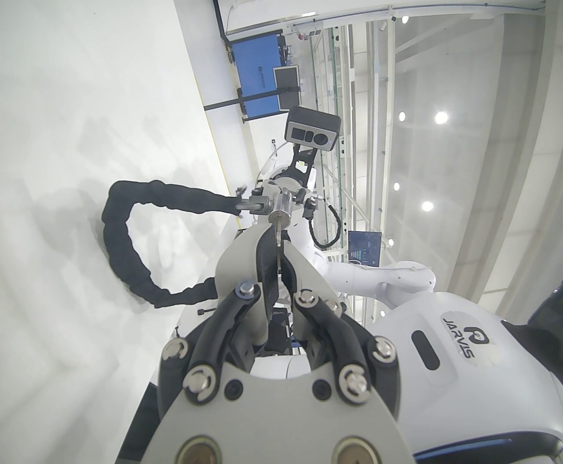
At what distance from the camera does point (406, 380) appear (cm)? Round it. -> 31 cm
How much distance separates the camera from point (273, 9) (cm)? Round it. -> 266 cm
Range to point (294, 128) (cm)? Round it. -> 27 cm
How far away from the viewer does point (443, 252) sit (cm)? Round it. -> 406 cm
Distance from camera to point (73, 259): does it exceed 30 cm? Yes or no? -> No
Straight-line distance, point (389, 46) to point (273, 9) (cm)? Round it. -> 205 cm
